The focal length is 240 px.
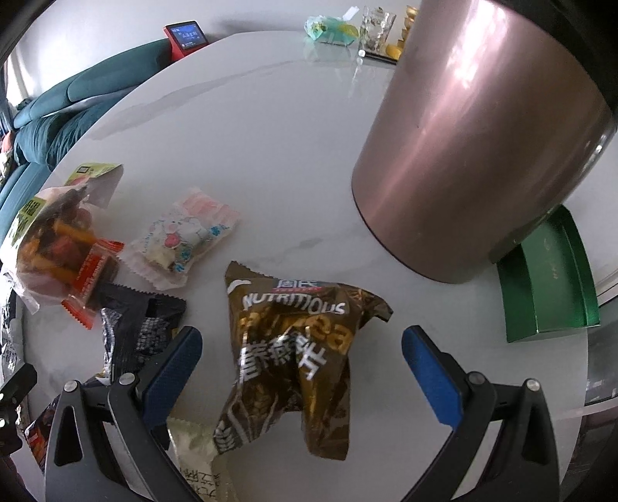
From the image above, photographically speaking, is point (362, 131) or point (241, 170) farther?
point (362, 131)

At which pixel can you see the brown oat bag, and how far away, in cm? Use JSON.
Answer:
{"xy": [294, 359], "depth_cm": 8.3}

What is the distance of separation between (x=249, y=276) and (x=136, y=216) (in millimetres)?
107

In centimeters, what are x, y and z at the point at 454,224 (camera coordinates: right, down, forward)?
(8.2, -1.8, 10.9)

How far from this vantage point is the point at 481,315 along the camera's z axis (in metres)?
0.141

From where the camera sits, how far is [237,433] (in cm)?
7.2

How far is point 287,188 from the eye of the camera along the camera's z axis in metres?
0.169

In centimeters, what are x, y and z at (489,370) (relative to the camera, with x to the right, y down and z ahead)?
(14.0, 8.4, 12.1)

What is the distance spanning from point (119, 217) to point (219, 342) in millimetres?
127

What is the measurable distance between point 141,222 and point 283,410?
0.153 m

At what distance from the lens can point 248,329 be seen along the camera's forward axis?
8.5 centimetres

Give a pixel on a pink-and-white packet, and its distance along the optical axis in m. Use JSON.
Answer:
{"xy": [182, 243], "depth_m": 0.121}

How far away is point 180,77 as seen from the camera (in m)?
0.263

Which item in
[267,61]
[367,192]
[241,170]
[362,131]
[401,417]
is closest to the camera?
[401,417]

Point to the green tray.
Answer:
(549, 278)

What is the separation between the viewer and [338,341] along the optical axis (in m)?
0.084

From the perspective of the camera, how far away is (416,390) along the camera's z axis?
4.52 inches

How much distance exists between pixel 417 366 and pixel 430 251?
2.84 inches

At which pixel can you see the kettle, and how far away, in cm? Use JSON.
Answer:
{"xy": [479, 147], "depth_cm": 7.2}

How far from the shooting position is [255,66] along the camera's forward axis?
285mm

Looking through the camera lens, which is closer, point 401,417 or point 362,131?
point 401,417
